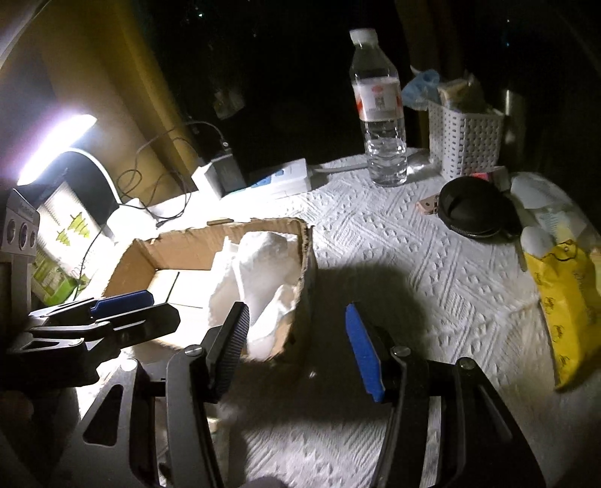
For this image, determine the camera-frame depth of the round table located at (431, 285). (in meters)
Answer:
About 0.198 m
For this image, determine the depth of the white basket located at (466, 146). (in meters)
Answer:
About 0.231 m
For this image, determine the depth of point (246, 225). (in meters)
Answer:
About 0.224 m
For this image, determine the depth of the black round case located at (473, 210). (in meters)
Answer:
About 0.194 m
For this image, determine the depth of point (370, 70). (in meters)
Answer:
About 0.208 m
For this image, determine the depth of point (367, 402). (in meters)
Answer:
About 0.146 m
